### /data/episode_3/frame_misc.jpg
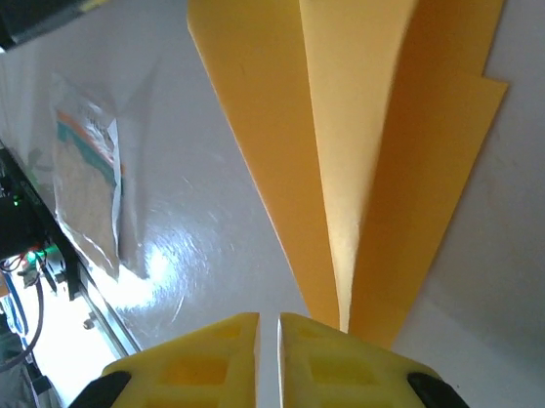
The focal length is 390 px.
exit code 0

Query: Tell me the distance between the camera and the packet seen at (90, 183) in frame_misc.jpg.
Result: The camera is 241 millimeters from the packet seen at (90, 183) in frame_misc.jpg.
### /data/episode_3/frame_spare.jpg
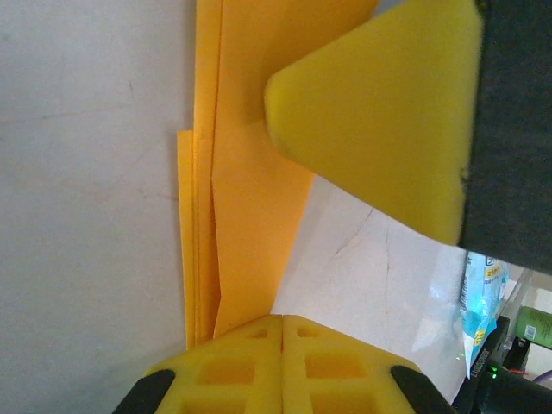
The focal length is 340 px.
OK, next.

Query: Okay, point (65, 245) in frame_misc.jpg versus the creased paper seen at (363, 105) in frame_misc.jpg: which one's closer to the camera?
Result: It looks like the creased paper seen at (363, 105) in frame_misc.jpg is nearer.
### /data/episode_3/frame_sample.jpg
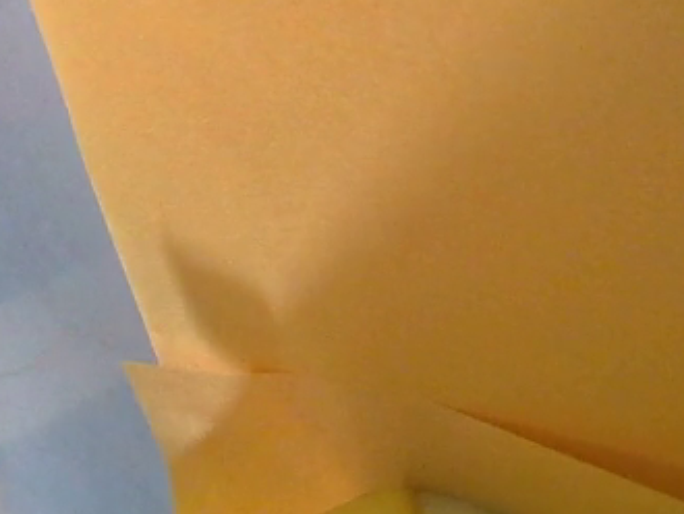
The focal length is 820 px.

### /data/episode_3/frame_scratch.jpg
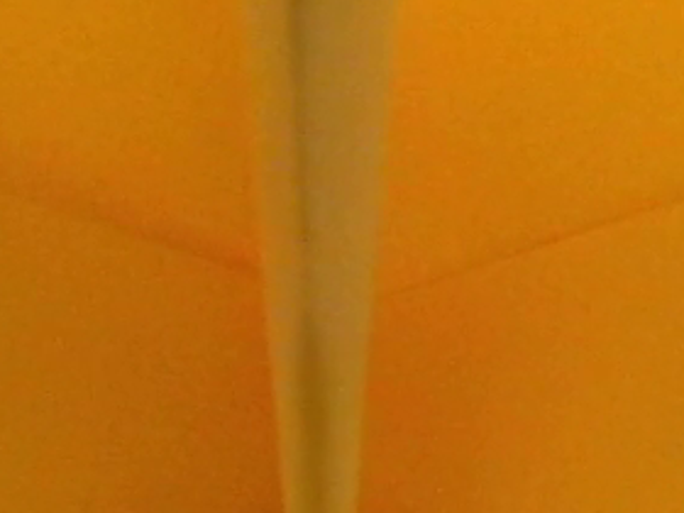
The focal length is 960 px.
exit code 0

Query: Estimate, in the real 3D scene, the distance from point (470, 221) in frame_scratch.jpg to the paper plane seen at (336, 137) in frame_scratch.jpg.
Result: Just about 14 millimeters.
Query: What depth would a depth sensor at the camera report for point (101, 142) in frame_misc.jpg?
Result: It's about 218 millimeters away.
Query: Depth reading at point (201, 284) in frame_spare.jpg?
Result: 75 millimeters from the camera.
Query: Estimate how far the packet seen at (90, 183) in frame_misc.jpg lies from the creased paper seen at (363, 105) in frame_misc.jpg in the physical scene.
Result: Looks like 204 millimeters.
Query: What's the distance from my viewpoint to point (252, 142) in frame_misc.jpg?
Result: Close to 128 millimeters.
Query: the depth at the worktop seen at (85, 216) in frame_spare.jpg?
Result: 57 millimeters.
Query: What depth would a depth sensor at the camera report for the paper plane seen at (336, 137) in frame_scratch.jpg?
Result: I'd say 85 millimeters.
